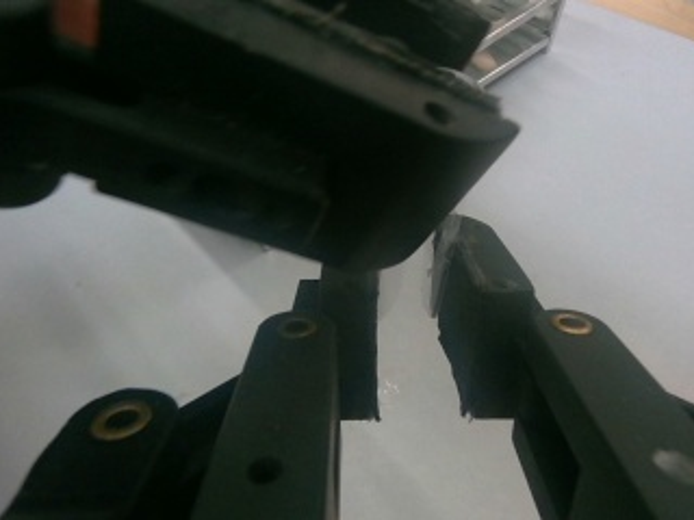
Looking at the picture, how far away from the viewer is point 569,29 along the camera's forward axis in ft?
1.08

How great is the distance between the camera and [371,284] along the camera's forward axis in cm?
9.7

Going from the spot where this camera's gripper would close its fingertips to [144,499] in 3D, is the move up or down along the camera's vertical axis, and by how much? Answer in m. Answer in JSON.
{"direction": "down", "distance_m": 0.023}

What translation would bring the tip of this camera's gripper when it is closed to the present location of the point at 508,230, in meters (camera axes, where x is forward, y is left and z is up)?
(0.115, -0.064, 0.021)

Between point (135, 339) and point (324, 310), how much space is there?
0.14m

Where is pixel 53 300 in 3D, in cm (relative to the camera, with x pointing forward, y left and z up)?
(21.7, 13.1, -1.8)

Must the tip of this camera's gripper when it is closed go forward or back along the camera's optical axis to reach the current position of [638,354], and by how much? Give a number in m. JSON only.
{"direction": "forward", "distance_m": 0.075}

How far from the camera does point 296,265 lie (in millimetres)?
222

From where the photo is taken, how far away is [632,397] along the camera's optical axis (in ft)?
0.21

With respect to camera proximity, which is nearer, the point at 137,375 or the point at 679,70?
the point at 137,375

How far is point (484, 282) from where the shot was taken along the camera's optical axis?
87 mm

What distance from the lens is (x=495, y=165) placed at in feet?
0.83

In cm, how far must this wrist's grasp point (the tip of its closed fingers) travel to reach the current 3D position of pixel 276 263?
12.1

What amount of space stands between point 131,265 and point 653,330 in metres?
0.23

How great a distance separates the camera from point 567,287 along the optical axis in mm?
207

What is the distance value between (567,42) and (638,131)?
9.6 centimetres

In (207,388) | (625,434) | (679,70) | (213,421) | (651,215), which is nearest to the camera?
(625,434)

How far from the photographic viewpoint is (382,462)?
6.65 inches

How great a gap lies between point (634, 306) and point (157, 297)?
211mm

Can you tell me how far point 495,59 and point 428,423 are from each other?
22.0cm

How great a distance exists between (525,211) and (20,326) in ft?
0.78

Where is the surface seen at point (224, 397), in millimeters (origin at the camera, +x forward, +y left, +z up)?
(85, 21, -24)

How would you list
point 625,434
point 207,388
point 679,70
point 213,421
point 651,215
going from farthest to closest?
point 679,70 > point 651,215 > point 207,388 > point 213,421 > point 625,434

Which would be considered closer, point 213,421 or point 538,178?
point 213,421

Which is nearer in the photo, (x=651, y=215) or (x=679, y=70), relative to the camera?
(x=651, y=215)

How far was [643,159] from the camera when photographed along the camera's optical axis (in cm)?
25.2

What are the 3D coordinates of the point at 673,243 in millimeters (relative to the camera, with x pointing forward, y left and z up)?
(218, -157, 8)
